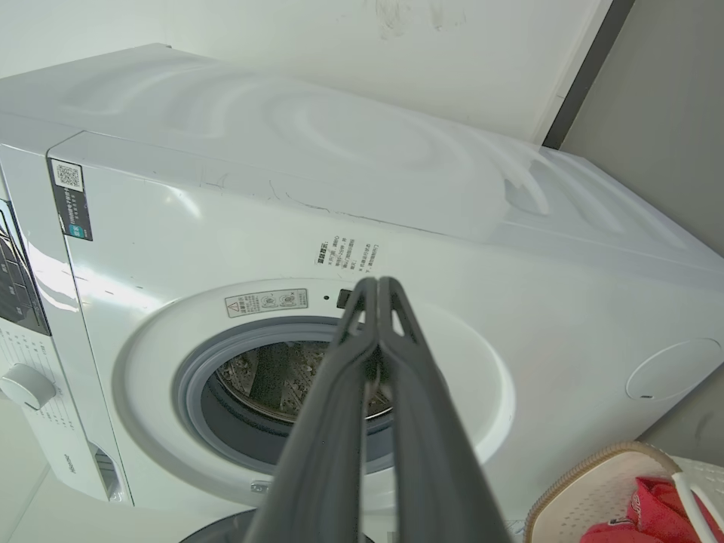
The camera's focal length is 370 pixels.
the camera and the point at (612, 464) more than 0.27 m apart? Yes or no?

Yes.

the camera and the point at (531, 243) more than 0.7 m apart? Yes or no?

No.

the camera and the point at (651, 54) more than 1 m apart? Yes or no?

No.

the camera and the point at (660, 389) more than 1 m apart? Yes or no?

No.

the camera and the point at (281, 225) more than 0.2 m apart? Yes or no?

Yes.

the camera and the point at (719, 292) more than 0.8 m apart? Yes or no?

No.

